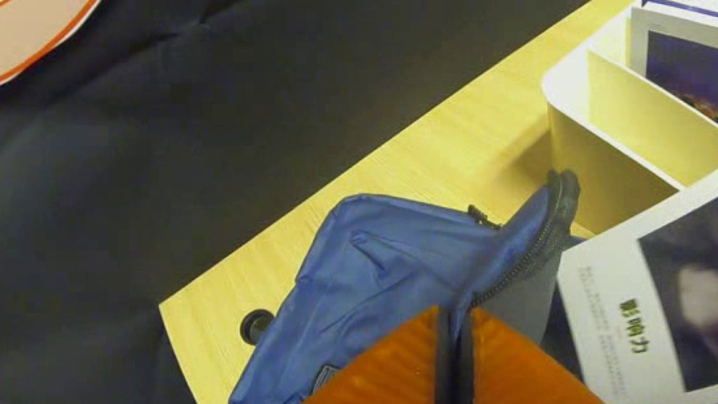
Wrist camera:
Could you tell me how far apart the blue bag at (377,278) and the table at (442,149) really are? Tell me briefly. Close to 258 millimetres.
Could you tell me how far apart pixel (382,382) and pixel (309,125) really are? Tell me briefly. Close to 405 millimetres.
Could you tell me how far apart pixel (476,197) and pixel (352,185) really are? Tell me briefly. Close to 164 millimetres.
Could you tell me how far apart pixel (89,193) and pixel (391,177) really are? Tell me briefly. Close to 372 millimetres.
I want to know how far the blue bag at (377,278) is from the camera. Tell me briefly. It's about 372 millimetres away.
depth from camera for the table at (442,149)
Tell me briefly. I'd estimate 550 millimetres.
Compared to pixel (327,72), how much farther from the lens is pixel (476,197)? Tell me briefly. I'd say 70 millimetres.
